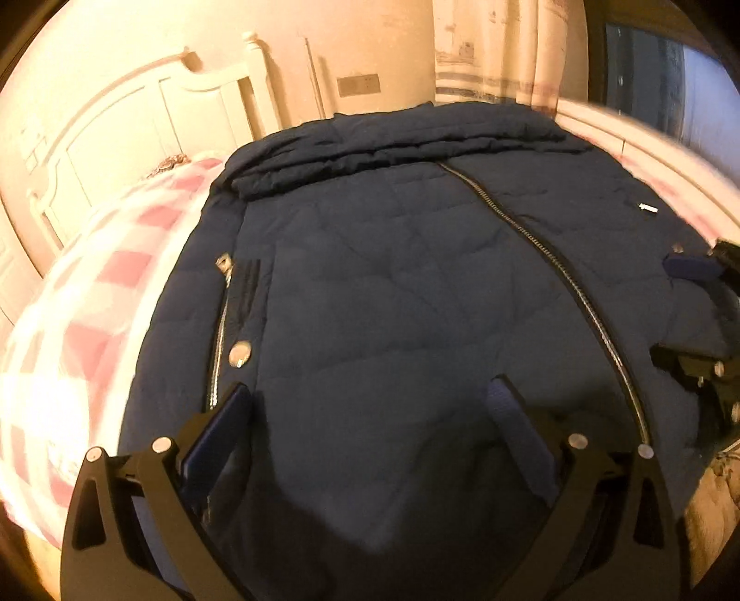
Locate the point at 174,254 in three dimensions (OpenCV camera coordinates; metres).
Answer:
(-0.209, -0.055, 0.253)

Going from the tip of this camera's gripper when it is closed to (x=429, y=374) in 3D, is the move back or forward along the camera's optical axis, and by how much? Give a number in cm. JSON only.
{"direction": "back", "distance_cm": 2.2}

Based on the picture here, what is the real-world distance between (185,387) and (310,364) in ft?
0.239

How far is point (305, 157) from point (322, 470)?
275 millimetres

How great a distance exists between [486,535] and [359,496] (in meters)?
0.046

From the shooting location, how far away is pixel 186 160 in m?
0.809

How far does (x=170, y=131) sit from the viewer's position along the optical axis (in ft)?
2.689

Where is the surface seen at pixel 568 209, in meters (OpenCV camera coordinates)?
(0.150, -0.073, 0.169)

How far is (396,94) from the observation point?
999 mm

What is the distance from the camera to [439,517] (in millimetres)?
74

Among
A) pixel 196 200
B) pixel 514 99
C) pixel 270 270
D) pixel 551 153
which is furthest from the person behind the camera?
pixel 514 99

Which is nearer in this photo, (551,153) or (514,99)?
(551,153)

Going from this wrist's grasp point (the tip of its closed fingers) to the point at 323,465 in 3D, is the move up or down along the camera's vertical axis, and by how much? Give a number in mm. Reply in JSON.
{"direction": "down", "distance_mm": 24}

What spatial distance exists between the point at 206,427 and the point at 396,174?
0.241 meters

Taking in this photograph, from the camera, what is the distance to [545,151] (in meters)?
0.255

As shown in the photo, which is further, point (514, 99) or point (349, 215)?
point (514, 99)

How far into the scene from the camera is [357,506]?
0.261ft

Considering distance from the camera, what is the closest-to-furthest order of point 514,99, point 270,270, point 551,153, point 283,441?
point 283,441, point 270,270, point 551,153, point 514,99

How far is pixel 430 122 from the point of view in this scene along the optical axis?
277mm

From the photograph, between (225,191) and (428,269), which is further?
(225,191)

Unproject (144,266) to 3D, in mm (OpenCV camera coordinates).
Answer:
(-244, -42, 238)

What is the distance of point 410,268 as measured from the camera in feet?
0.500

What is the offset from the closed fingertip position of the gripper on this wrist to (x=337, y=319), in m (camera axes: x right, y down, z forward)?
(-0.015, -0.028, 0.006)

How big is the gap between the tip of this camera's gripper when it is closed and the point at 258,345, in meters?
0.058

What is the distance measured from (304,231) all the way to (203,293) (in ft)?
0.276

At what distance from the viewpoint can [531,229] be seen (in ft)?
0.513

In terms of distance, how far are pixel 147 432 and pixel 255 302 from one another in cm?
9.9
